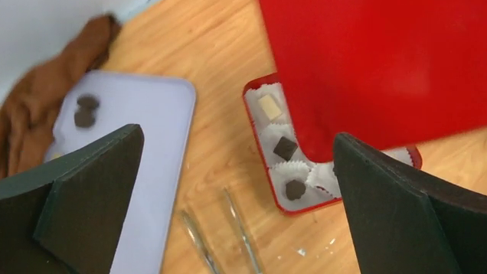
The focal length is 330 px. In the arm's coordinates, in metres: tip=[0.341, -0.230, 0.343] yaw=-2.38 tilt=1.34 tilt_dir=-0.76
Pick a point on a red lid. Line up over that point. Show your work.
Red lid: pixel (413, 45)
Where the gripper would land: (281, 218)
Error right in the picture ≈ 0.105 m
Error up in the picture ≈ 0.077 m
Picture right, in the arm's axes = (cos(yaw), sin(yaw)) = (cos(-2.38), sin(-2.38)) = (-0.724, -0.690)
Picture up, in the arm's axes = (-sin(yaw), cos(yaw)) = (0.690, -0.724)
Move = error right * picture right + error up * picture up = 0.105 * (-0.724, -0.690) + 0.077 * (0.690, -0.724) = (-0.023, -0.128) m
Goal = tip + move = (0.341, -0.230) + (-0.023, -0.128) = (0.318, -0.358) m
Distance to move = sqrt((-0.023)^2 + (-0.128)^2) = 0.130 m
Already lined up (within 0.02 m)? 0.130 >= 0.02, so no
